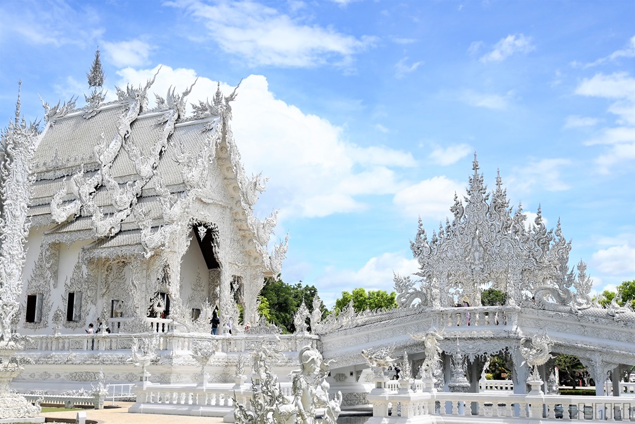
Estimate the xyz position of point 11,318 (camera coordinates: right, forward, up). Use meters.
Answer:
(-4.83, 11.12, -1.68)

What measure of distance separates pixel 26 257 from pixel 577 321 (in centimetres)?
1694

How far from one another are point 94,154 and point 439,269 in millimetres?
12106

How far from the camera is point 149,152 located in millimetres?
22844

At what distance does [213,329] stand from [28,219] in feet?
31.7

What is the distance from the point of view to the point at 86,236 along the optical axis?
69.4 ft

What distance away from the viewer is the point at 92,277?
21391 mm

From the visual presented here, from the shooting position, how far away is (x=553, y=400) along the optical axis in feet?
36.6

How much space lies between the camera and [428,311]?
15.9 metres

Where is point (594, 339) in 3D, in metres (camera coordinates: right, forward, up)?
(5.77, 14.67, -2.66)

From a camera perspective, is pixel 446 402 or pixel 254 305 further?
pixel 254 305

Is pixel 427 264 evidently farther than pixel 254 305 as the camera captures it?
No

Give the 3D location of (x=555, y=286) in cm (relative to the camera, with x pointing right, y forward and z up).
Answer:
(558, 1650, -174)

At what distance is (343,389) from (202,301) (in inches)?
280

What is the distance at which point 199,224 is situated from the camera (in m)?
21.4

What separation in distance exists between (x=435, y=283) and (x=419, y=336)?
9.14 ft

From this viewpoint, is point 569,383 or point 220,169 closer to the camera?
point 220,169

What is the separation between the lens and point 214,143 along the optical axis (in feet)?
70.0

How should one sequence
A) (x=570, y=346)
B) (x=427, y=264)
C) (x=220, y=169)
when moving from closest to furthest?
1. (x=570, y=346)
2. (x=427, y=264)
3. (x=220, y=169)

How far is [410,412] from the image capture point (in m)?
11.3

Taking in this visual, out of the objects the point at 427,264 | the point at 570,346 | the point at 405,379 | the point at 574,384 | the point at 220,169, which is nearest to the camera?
the point at 405,379

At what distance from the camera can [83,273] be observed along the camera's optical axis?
2139 cm

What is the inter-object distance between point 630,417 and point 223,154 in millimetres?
14510
